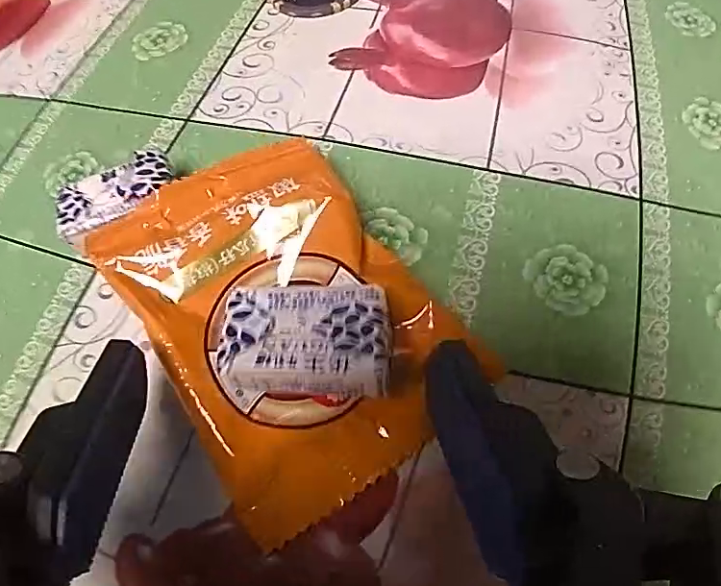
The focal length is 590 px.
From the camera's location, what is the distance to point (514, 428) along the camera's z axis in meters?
0.091

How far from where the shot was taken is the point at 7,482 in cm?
7.0

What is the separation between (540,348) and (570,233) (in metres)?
0.034

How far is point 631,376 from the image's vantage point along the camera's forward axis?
0.132 meters

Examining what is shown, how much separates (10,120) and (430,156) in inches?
6.04

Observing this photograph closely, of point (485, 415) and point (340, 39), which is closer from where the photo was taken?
point (485, 415)

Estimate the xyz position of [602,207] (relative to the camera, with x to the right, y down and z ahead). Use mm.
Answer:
(68, -21, 154)

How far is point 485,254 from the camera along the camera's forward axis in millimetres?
150

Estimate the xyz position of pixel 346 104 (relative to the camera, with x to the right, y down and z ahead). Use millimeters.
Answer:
(-4, -58, 178)

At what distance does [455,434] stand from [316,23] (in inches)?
6.27

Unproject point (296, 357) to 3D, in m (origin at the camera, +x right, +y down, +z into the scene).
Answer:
(-0.013, 0.013, 0.119)

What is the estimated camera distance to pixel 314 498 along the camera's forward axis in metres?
0.119

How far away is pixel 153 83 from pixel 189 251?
91 millimetres

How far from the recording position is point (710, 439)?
0.122 m

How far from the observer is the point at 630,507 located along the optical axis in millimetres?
75

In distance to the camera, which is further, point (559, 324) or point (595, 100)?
point (595, 100)

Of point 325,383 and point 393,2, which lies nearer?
point 325,383

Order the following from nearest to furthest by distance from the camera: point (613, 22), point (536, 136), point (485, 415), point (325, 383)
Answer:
point (485, 415)
point (325, 383)
point (536, 136)
point (613, 22)

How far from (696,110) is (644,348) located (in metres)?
0.090

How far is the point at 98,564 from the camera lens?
11.4 centimetres

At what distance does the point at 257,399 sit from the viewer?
122 millimetres

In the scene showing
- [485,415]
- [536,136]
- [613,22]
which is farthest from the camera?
[613,22]
